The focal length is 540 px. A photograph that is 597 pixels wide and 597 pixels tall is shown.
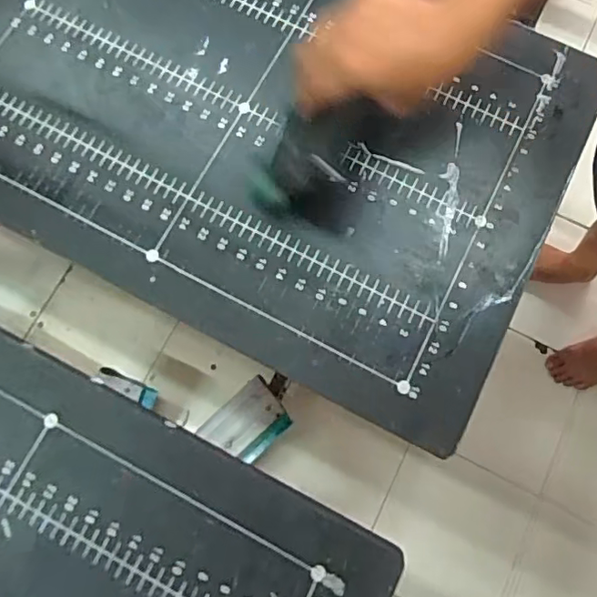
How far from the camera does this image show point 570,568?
1.285m

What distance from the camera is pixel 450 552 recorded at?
1.313 metres

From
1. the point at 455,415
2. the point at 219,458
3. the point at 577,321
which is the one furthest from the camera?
the point at 577,321

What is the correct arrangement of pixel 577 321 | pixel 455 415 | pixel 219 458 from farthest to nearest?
pixel 577 321 > pixel 219 458 > pixel 455 415

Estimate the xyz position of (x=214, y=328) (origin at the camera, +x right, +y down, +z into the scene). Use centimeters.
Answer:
(-6.6, 1.9, 50.2)

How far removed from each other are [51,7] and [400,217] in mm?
419

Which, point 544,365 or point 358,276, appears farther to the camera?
point 544,365

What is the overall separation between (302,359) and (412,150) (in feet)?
0.691

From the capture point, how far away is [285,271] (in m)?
0.498

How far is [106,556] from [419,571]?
98.4 centimetres

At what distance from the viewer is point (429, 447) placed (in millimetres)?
465

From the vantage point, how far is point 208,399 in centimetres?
144.8

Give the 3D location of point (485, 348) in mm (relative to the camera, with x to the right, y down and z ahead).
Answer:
(163, 40, 461)

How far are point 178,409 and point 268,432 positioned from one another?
26.5 centimetres

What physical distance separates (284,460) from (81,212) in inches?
34.26

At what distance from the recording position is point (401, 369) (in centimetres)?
47.5

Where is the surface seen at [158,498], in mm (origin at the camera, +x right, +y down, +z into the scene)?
(-101, 148, 501)

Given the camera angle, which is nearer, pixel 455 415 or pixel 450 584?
pixel 455 415

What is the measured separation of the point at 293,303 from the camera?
1.623 ft

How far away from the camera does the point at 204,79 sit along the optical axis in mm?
527

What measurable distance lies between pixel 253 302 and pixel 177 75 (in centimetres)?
23.6

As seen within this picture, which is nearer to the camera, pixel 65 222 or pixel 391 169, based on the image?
pixel 391 169

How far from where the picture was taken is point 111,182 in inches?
21.06
